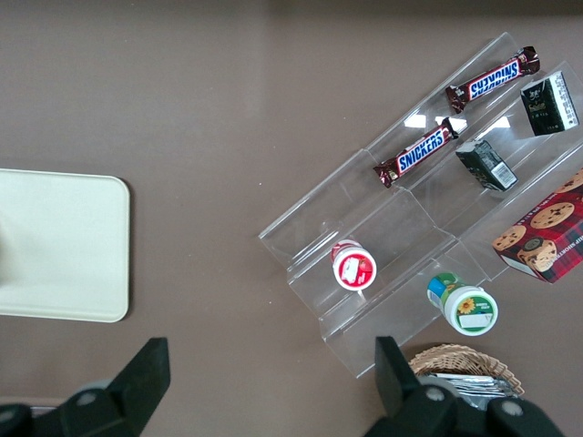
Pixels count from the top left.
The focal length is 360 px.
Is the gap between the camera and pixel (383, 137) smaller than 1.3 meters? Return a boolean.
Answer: true
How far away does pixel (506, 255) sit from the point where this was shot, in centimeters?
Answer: 45.3 centimeters
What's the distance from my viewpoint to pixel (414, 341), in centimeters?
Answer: 62.6 centimeters
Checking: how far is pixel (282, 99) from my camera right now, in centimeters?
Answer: 58.6 centimeters
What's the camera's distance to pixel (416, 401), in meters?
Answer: 0.097 meters
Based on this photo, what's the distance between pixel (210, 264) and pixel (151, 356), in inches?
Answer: 20.1 inches
